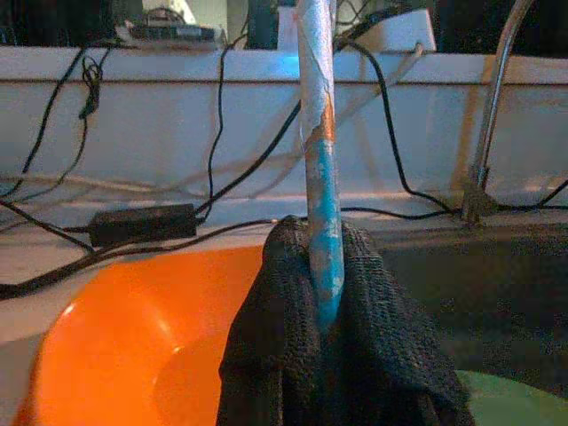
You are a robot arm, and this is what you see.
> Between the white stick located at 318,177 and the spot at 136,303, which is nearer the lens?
white stick located at 318,177
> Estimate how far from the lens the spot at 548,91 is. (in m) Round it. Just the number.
0.52
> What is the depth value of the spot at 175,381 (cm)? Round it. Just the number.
24
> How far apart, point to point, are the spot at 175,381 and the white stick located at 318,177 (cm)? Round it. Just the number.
22
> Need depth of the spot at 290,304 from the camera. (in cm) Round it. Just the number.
6
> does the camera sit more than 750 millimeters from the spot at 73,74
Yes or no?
no
